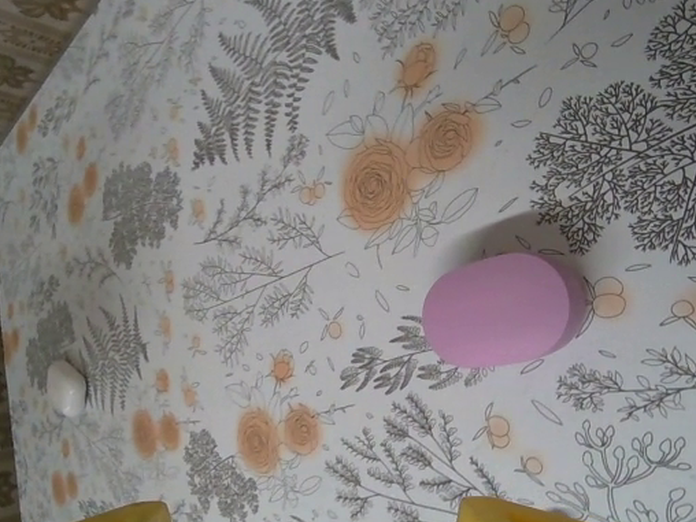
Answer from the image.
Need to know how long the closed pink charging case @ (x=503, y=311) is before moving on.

About 2.4 inches.

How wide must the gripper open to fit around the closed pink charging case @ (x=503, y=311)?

About 1.6 inches.

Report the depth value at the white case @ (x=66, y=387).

About 20.0 inches.

